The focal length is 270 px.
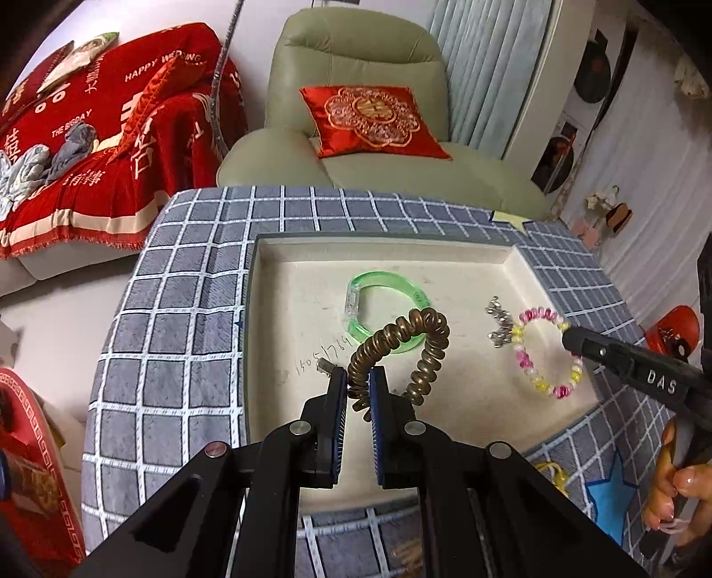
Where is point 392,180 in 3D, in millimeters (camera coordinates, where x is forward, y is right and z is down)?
(613, 80, -300)

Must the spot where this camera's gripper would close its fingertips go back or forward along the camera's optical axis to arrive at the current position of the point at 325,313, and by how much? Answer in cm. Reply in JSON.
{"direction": "forward", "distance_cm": 8.9}

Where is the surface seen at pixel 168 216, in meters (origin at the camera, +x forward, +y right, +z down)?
(0.265, -0.234, -0.107)

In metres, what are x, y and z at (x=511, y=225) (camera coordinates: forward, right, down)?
(0.398, 0.257, -0.133)

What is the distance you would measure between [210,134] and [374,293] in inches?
26.38

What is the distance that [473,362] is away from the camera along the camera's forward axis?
21.4 cm

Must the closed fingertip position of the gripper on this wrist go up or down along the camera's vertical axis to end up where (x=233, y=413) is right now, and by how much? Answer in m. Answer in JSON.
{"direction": "down", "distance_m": 0.039}

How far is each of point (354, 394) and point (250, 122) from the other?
5.083 feet

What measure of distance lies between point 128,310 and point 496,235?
1.505 feet

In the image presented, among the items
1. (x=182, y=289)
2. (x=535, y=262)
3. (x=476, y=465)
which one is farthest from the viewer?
(x=535, y=262)

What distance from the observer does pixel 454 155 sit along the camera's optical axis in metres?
0.800

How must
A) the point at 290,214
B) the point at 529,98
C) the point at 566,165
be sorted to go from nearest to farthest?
the point at 290,214
the point at 529,98
the point at 566,165

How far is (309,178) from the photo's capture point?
0.520 metres

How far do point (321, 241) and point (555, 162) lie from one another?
1.791 metres

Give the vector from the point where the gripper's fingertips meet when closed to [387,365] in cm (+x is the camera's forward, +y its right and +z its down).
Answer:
(6.9, 2.1, 1.1)

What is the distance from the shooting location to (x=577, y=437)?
180 mm

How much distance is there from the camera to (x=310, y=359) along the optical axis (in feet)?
0.633

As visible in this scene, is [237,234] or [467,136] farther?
[467,136]

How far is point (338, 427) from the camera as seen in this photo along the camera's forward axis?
0.079 m

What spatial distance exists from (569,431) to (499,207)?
2.115ft

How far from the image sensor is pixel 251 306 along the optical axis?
18.5 cm

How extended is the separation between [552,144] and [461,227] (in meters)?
1.606

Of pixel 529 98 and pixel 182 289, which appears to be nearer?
pixel 182 289

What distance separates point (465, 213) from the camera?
38.5 centimetres

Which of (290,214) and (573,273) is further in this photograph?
(573,273)

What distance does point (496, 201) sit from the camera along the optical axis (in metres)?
0.661

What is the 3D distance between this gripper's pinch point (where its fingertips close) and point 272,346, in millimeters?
90
